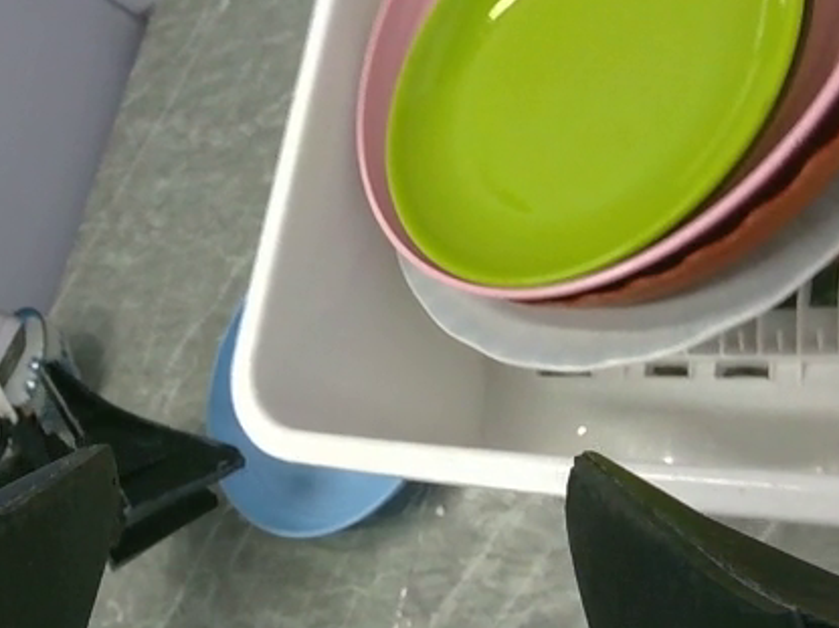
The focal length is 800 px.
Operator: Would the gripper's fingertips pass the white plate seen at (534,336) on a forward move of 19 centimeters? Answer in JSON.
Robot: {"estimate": true}
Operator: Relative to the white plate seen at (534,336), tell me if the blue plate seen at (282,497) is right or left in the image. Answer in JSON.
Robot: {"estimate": "left"}
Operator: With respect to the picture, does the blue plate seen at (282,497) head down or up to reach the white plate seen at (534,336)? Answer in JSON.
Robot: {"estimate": "up"}
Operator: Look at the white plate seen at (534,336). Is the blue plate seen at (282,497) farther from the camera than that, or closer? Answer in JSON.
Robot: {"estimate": "farther"}
